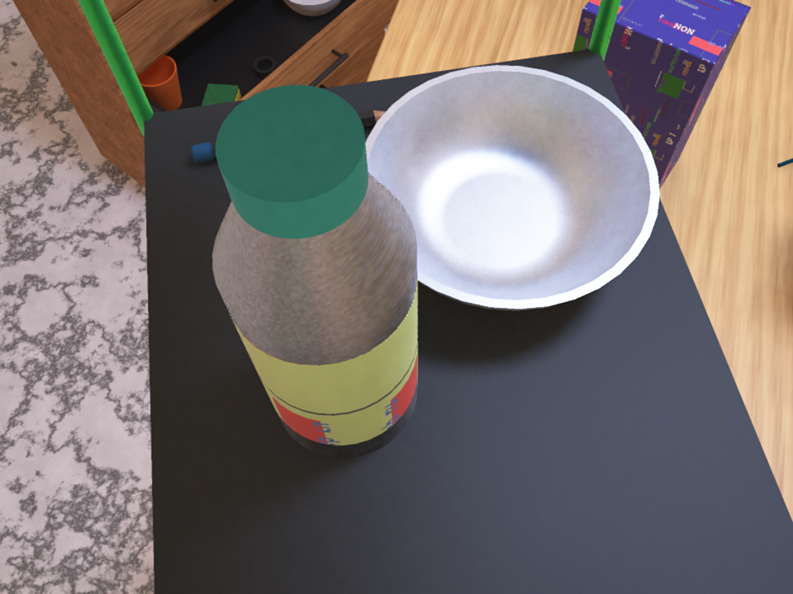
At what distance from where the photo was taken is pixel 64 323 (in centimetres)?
163.2

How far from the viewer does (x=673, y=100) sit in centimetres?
56.2

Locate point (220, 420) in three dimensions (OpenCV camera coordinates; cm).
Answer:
(-6.2, 4.3, 26.9)

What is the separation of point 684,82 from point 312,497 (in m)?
0.431

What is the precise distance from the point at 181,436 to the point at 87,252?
1.581 meters

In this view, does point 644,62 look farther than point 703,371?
Yes

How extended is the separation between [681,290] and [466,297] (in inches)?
3.60

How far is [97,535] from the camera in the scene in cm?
142.3

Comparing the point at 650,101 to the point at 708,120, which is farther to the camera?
the point at 708,120

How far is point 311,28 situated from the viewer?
1637mm

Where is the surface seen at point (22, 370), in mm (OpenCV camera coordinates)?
(-771, 152, 1583)

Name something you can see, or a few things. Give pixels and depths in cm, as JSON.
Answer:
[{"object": "bowl", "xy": [516, 185], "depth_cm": 30.9}]

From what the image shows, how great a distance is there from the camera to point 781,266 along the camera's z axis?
640mm

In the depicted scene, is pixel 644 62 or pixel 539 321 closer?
pixel 539 321

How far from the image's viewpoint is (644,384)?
27.2 cm

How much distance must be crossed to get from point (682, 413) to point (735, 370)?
370 mm

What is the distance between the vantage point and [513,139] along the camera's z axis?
12.32 inches

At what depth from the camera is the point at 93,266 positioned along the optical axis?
1698mm
